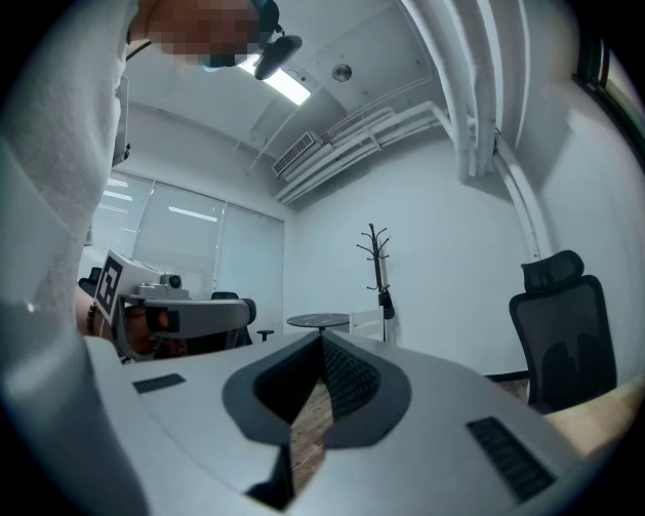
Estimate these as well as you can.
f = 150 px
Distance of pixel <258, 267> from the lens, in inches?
Roughly 93.7 inches from the viewpoint.
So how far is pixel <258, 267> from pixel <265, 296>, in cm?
The distance is about 49.5 centimetres.
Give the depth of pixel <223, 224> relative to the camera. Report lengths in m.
The camera is 2.006 metres from pixel <223, 224>.
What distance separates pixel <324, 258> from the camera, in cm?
Roughly 239.0 centimetres.
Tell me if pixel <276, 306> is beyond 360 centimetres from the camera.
No
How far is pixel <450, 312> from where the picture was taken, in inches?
Close to 48.0 inches.
